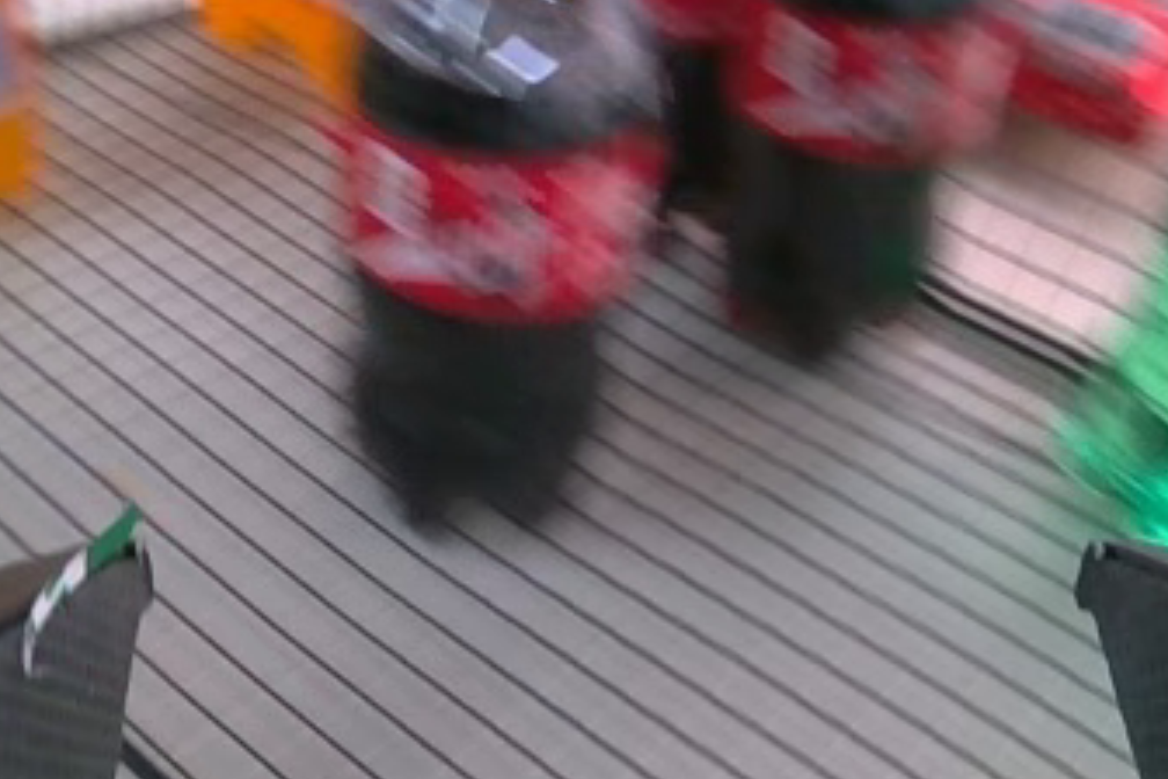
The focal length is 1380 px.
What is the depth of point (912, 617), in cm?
31.8
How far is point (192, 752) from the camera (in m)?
0.27
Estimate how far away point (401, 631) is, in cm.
30.3
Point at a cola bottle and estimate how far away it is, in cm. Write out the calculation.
Position in the image: (498, 147)
Opposite edges: (342, 133), (655, 133)
Size in pixels = 655 − 342 = 313 px
True size ≈ 6.2 cm
Distance = focal length × true size / size in pixels = 1380 × 6.2 / 313 = 27.3 cm
